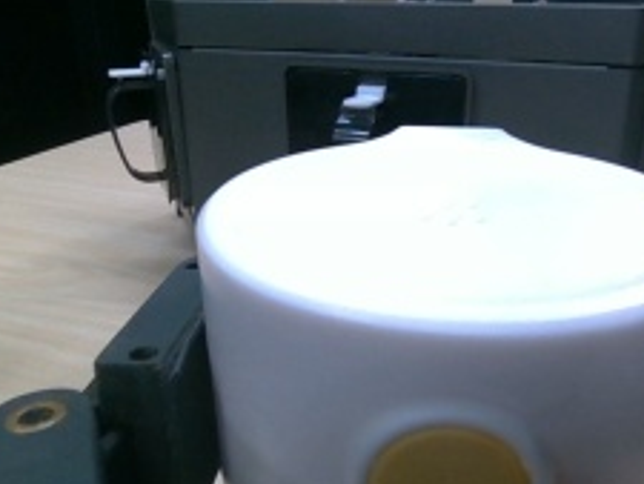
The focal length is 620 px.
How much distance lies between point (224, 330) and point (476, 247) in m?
0.030

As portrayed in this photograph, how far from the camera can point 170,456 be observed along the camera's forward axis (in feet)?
0.248

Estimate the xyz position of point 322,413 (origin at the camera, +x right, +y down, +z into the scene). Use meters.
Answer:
(0.000, 0.018, 0.065)

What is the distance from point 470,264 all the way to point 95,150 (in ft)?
2.280

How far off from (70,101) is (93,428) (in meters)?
1.823

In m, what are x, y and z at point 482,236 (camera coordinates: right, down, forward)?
(0.019, -0.001, 0.071)

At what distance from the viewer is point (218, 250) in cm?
7.2

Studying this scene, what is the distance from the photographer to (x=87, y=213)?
50.9cm

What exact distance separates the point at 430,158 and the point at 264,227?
3.1cm

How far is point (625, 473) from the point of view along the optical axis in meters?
0.065

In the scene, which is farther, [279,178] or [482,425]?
[279,178]

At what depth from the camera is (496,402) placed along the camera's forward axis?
0.059 meters

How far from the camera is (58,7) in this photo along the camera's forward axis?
1.638m

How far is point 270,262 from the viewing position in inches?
2.66

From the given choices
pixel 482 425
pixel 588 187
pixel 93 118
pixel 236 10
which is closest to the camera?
pixel 482 425

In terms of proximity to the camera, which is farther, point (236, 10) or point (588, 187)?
point (236, 10)

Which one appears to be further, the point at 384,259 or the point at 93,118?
the point at 93,118

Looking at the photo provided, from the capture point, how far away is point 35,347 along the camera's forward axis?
1.047 feet

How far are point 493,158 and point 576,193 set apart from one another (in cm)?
1.5

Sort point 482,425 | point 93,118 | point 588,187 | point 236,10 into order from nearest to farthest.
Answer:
point 482,425, point 588,187, point 236,10, point 93,118

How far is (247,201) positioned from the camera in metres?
0.082

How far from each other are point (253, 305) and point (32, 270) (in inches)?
15.16

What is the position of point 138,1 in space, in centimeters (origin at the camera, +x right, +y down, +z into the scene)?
(-44.5, -59.1, 158.0)
